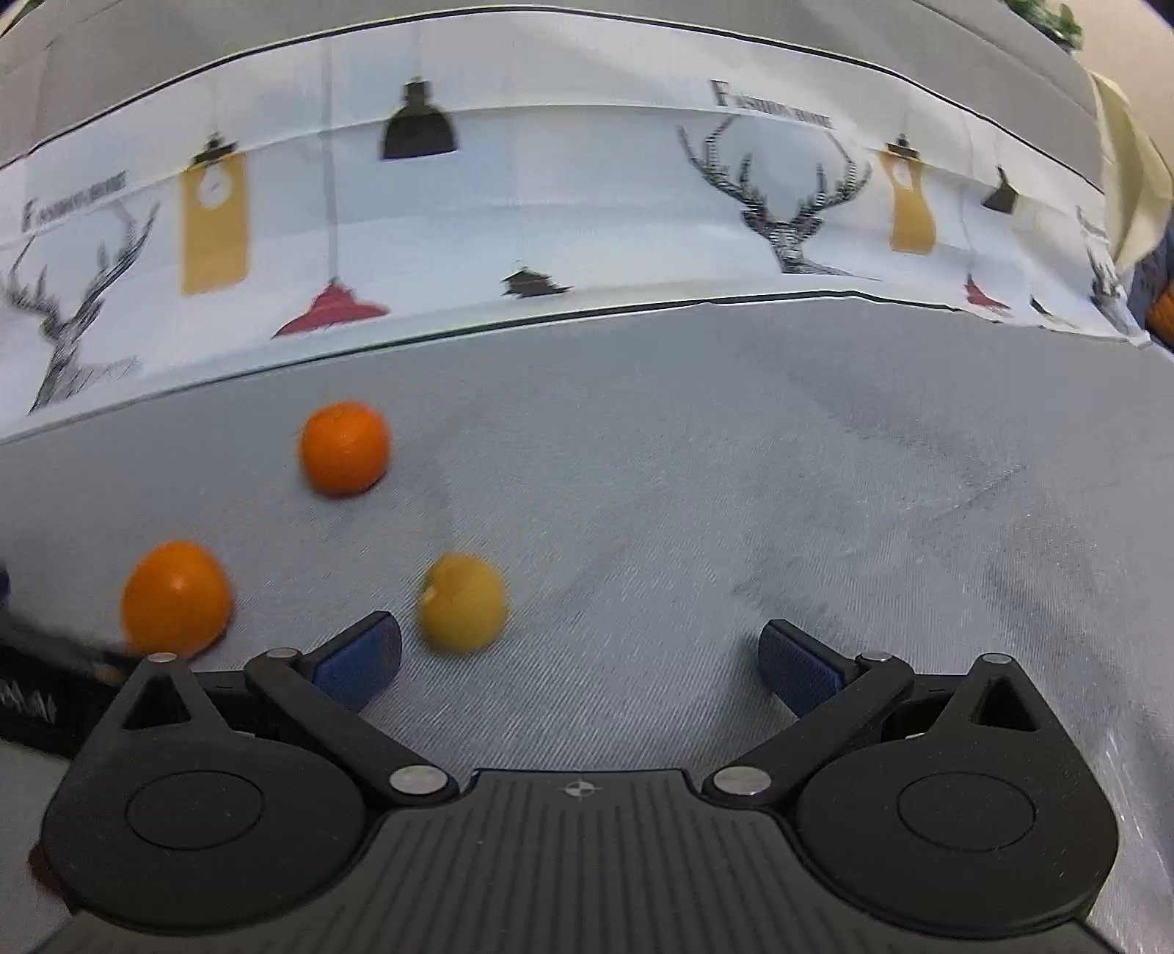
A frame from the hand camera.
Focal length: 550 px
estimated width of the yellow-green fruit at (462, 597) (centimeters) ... 2.3
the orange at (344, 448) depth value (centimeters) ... 18.4
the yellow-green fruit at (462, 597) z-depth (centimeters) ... 13.7
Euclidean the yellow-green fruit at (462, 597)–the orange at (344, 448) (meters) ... 0.084
